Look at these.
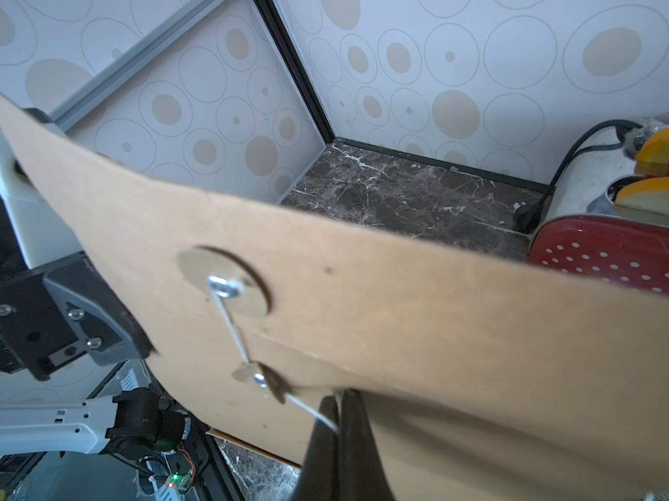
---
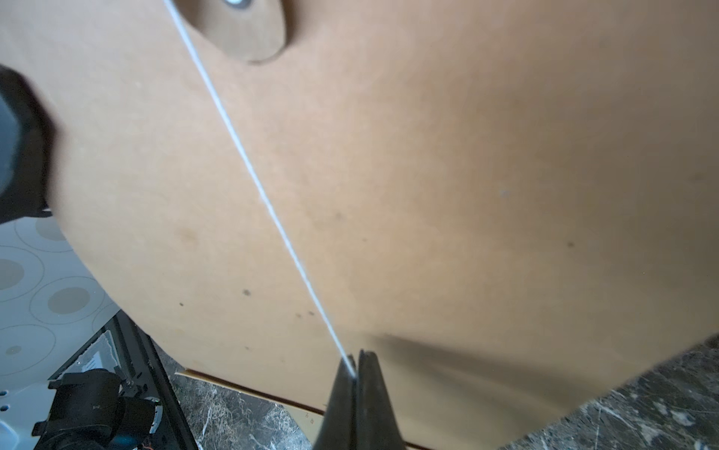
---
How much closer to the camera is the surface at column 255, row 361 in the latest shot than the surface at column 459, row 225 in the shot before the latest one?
397 mm.
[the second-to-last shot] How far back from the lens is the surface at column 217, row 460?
Approximately 510 mm.
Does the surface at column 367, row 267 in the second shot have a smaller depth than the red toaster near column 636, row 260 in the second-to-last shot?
Yes.
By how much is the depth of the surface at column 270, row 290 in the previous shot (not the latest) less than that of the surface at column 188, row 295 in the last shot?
61 mm.
